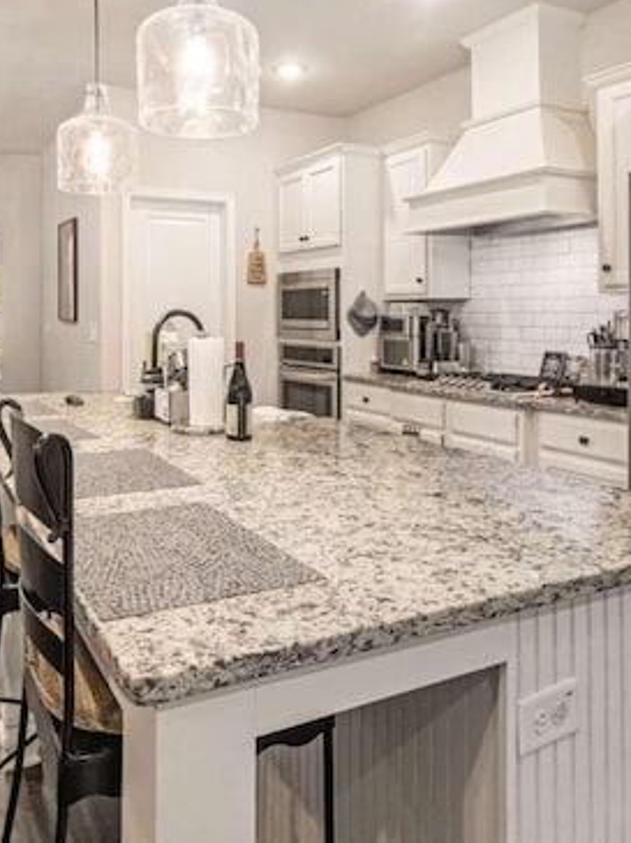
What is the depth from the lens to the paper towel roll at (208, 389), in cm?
246.1
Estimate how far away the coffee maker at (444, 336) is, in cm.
417.2
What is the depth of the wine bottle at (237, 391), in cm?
230.3
